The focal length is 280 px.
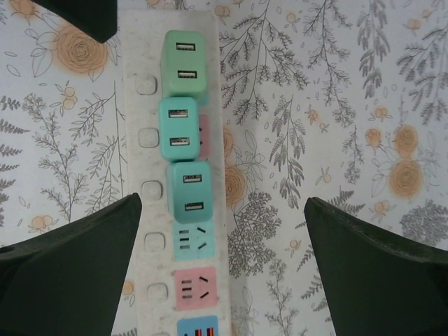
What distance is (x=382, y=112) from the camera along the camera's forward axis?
0.284 metres

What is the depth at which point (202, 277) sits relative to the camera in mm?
228

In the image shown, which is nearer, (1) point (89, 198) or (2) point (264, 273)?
(1) point (89, 198)

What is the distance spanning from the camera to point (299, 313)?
10.86 inches

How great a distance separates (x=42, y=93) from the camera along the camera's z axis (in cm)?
23.2

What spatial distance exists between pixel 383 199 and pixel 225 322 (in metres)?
0.201

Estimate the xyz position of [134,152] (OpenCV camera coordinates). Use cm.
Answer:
(-7.1, -1.2, 21.6)

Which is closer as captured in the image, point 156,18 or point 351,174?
point 156,18

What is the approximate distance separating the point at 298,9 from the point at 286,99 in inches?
3.49

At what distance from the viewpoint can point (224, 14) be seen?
0.255 meters

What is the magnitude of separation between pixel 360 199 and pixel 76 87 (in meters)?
0.291

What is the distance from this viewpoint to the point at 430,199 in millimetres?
296

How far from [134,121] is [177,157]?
6.4 centimetres

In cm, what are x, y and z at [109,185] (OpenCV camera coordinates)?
(-10.3, 1.6, 24.3)

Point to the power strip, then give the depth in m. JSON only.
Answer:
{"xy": [143, 112], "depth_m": 0.217}

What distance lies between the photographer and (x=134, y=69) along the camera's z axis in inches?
8.44

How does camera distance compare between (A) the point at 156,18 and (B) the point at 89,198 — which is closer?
(A) the point at 156,18

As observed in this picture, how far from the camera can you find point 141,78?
0.703 ft
